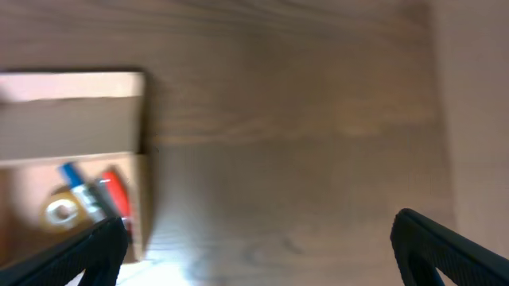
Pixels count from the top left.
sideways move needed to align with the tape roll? The sideways correction needed to align the end effector with the tape roll is 28.5 centimeters left.
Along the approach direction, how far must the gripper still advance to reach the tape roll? The forward offset of the tape roll from the gripper's fingertips along the gripper's axis is 22.8 centimeters.
